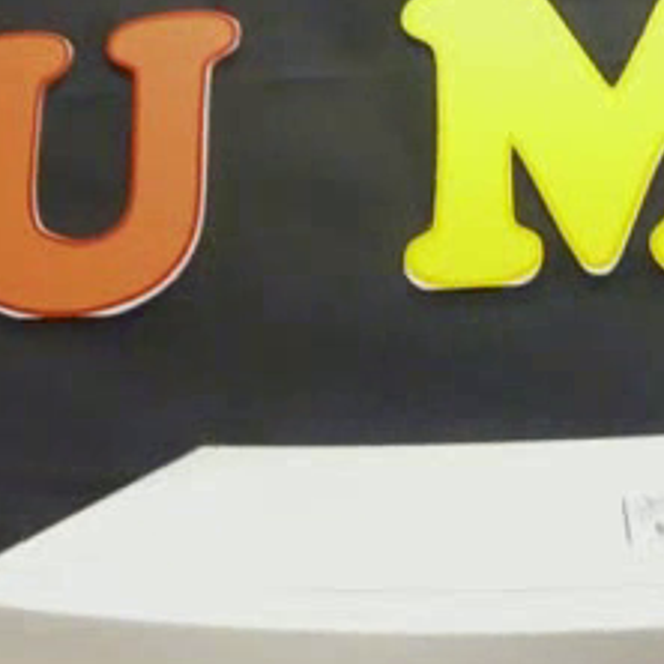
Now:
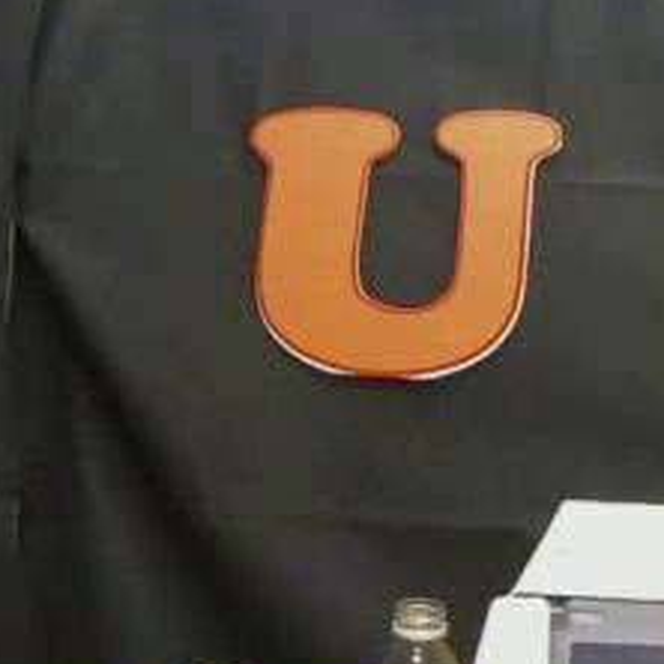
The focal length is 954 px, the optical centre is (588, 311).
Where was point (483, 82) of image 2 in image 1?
out of view
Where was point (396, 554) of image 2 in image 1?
hidden
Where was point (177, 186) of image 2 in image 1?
out of view
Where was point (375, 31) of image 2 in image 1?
out of view
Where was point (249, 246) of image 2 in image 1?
out of view
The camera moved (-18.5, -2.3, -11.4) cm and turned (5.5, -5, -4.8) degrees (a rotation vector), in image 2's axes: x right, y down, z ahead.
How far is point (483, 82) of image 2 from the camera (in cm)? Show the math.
In image 1: out of view, so can't triangulate
Estimated depth ≈ 91.2 cm
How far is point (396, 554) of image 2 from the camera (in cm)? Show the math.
In image 1: hidden, so can't triangulate
Estimated depth ≈ 83.8 cm
